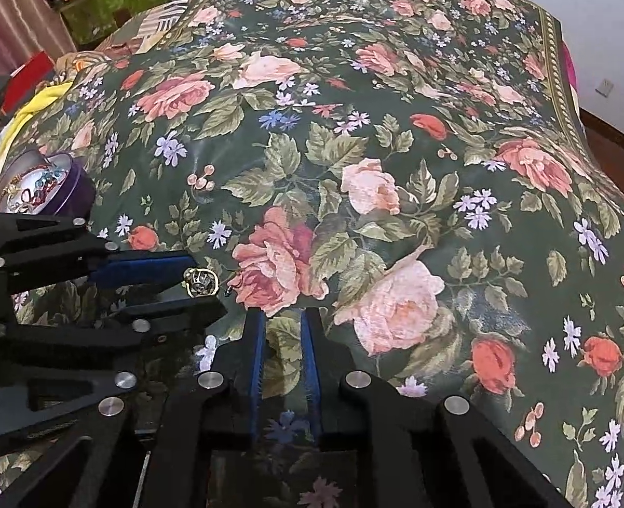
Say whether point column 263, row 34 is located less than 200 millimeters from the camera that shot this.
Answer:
No.
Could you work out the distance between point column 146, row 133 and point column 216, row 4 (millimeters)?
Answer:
Approx. 414 millimeters.
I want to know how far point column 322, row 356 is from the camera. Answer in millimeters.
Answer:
Approx. 92 millimeters.
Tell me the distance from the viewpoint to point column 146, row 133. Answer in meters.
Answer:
Approx. 0.192 meters.
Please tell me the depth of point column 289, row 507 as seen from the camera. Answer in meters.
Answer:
Approx. 0.077 meters.
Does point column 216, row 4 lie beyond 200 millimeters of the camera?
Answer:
Yes.
